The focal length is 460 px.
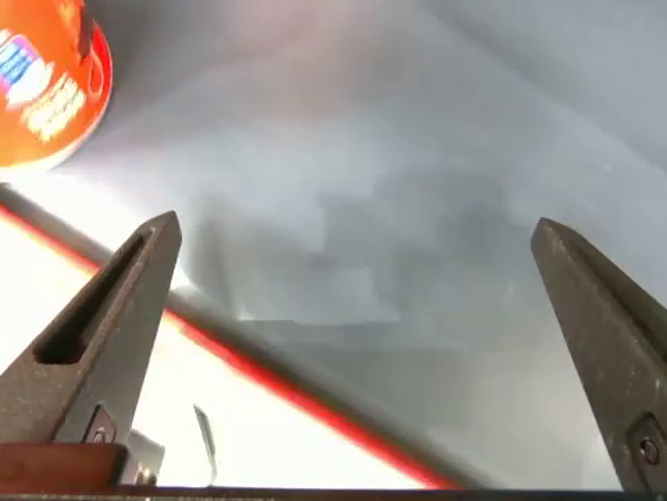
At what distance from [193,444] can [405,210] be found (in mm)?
109

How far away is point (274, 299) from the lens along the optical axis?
5.90 inches

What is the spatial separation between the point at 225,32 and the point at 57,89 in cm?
6.7

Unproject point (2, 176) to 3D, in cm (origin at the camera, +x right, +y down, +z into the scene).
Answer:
(-9.9, -2.2, 13.3)

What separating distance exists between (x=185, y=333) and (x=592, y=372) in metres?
0.11

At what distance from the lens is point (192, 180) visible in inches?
5.98

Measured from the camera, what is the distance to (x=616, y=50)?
20.1 centimetres

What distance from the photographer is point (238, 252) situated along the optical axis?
5.93 inches

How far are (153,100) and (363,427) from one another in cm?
13.0

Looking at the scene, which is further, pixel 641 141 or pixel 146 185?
pixel 641 141

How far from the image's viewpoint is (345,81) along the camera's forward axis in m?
0.17

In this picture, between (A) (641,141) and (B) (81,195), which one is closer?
(B) (81,195)

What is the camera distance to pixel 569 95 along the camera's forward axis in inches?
7.51

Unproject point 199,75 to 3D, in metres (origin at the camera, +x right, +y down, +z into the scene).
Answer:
(-0.048, -0.062, 0.159)

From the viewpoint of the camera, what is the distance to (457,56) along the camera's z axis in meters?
0.18

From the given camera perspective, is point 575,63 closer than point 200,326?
No

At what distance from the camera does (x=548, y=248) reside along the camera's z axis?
119mm

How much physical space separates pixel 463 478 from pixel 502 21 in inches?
6.94

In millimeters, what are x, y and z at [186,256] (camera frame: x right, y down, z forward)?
(-48, 2, 146)

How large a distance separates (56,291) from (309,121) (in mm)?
103

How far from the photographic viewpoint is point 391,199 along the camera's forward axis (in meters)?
0.17
